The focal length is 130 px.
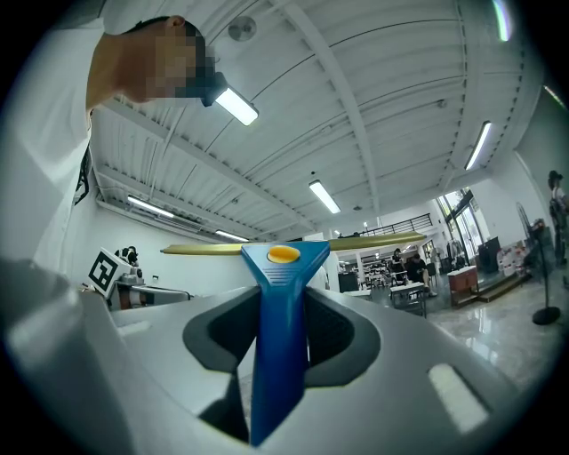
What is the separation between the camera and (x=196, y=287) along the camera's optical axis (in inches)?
144.96

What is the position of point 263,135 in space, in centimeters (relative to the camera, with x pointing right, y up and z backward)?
(-27.5, 113.6, -154.5)

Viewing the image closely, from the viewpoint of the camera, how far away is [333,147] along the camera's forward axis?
171.0cm

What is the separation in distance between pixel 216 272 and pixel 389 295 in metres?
6.04

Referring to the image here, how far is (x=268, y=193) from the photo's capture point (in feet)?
8.87

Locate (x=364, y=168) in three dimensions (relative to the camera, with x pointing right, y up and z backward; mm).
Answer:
(1416, 966, -2065)

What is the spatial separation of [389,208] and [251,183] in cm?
347.2

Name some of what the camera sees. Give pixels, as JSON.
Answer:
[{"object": "squeegee", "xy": [282, 262]}]

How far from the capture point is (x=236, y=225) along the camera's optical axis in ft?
12.87

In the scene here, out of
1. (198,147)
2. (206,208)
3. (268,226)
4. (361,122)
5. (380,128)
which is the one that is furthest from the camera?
(268,226)

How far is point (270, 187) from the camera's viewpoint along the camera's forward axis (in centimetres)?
253.3

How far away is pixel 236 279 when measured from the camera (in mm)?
4843

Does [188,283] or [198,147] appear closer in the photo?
[198,147]

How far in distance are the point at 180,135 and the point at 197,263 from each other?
3899mm

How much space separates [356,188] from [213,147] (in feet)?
8.99

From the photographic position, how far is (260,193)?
2.53m

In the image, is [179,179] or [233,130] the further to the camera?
[179,179]

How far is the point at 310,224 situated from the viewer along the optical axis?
4033 mm
